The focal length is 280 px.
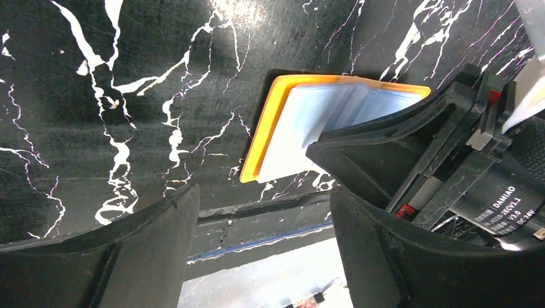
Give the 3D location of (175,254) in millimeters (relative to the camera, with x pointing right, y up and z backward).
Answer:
(-38, -40, -113)

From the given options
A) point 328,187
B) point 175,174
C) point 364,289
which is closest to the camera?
point 364,289

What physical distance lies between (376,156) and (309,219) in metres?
0.23

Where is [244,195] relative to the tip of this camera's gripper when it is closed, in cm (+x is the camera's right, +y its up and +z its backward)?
(-2.0, -1.9, -11.9)

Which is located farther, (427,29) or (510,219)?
(427,29)

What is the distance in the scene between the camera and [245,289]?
0.49 metres

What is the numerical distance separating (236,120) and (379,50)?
117 mm

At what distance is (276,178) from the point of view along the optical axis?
10.37 inches

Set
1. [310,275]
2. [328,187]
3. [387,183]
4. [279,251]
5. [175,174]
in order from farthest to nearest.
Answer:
1. [310,275]
2. [279,251]
3. [328,187]
4. [175,174]
5. [387,183]

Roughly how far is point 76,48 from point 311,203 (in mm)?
290

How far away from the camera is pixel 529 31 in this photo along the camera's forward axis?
0.12 m

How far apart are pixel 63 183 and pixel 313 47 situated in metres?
0.18

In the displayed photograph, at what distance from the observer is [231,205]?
0.889ft

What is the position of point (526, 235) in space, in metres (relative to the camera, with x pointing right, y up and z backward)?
(0.137, -0.042, -0.145)

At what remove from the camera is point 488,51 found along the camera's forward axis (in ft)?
0.87

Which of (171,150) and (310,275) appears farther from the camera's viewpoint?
(310,275)

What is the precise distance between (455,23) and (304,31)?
0.14 m

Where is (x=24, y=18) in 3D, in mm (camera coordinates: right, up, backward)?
(-95, 54, -108)

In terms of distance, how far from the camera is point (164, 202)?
11.2 cm

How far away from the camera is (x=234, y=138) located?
0.21 metres

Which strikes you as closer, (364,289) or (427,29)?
(364,289)

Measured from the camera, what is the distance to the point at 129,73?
0.14m

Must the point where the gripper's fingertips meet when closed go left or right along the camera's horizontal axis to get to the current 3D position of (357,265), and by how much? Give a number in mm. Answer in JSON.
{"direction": "right", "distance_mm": 37}

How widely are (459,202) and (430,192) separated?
17mm

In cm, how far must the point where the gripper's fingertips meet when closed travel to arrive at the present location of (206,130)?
6.5

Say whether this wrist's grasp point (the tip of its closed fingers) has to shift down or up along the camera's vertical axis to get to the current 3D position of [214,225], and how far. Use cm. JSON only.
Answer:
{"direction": "down", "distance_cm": 5.4}

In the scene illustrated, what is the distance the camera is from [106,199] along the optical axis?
195 mm
